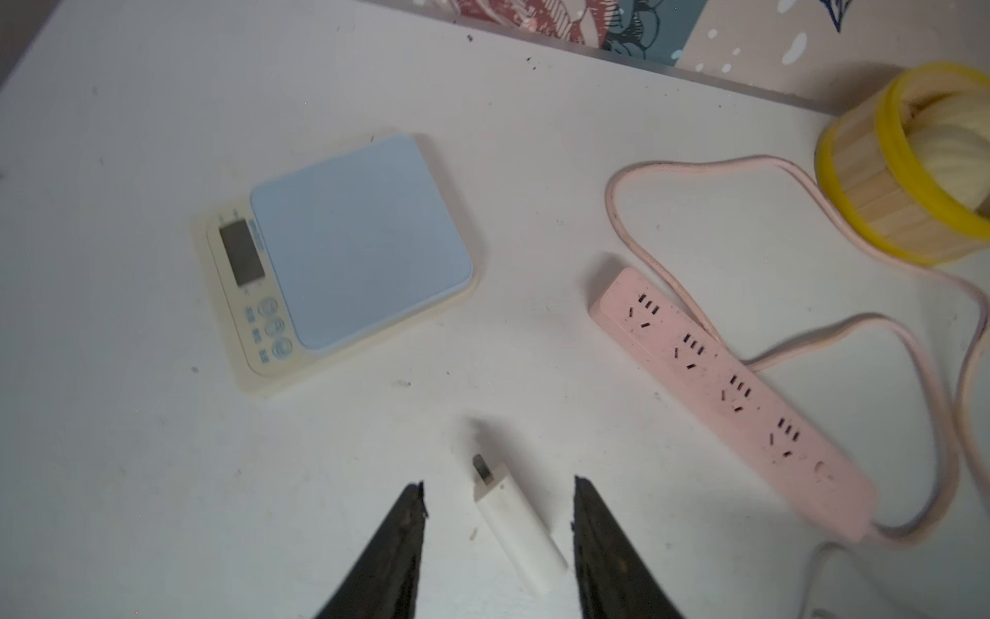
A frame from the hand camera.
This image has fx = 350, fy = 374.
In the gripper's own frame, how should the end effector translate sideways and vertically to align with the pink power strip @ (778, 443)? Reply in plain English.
Shift 20.2 cm right and 10.6 cm down.
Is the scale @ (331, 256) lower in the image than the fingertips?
No.
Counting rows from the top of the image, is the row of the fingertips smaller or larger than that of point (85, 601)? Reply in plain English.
The row number is smaller for the fingertips.
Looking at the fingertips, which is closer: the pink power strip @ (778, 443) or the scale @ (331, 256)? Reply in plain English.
The scale.
